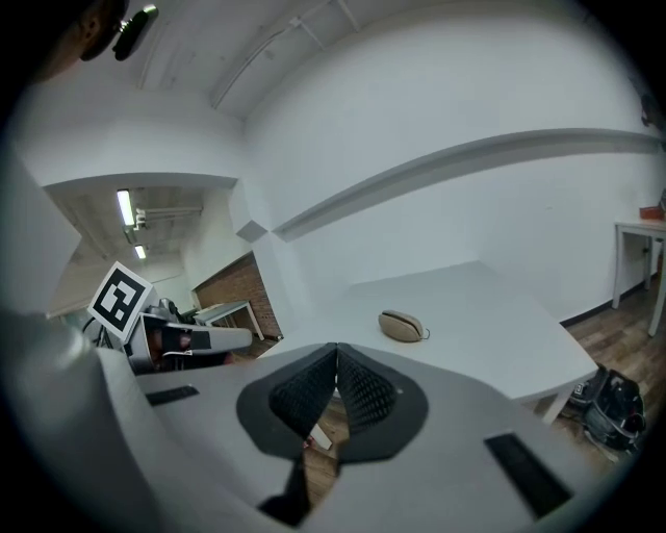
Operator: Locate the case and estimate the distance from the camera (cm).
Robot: (402,326), 44cm
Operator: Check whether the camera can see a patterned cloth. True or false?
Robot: false
